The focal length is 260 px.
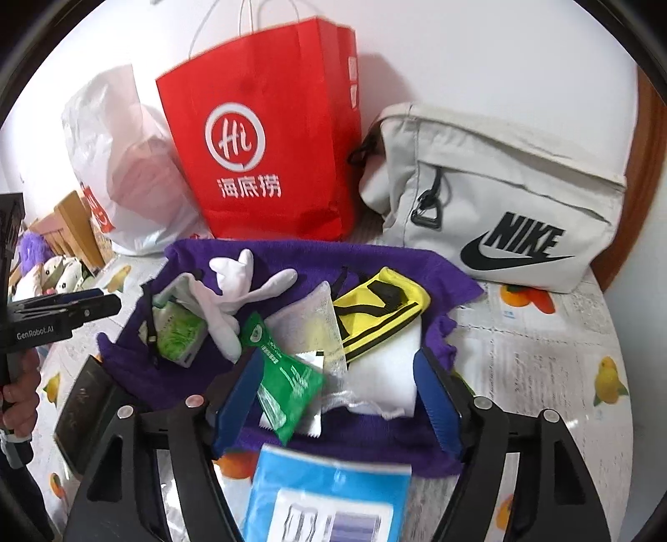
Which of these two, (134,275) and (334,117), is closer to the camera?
(334,117)

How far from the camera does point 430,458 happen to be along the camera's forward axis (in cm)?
13.0

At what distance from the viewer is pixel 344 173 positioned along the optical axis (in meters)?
0.27

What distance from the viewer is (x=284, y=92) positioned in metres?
0.19

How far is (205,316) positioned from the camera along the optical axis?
0.20 meters

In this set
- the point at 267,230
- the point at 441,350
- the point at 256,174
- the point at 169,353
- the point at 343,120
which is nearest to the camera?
the point at 441,350

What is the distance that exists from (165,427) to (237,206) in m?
0.30

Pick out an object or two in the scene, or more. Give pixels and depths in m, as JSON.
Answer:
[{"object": "purple towel", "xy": [317, 254], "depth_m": 0.282}, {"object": "red paper bag", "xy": [267, 142], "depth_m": 0.234}, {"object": "grey Nike bag", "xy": [500, 209], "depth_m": 0.206}, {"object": "green tissue pack", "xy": [179, 334], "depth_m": 0.221}, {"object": "blue packet", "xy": [329, 496], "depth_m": 0.103}, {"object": "green sachet", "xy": [288, 380], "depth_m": 0.176}]

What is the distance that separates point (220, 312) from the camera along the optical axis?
21.0 centimetres

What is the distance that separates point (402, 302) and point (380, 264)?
8.3 centimetres

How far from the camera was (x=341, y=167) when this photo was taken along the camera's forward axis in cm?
26.1

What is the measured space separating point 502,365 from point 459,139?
22.0 centimetres

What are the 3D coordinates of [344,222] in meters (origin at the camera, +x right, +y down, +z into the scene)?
(0.006, -0.073, 0.304)

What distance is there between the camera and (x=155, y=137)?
11.64 inches

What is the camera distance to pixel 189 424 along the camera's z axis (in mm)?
60

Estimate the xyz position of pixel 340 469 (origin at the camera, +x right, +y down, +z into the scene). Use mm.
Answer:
(1, 102, 115)

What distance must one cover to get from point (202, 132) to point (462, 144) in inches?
11.27

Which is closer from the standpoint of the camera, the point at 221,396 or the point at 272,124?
the point at 221,396
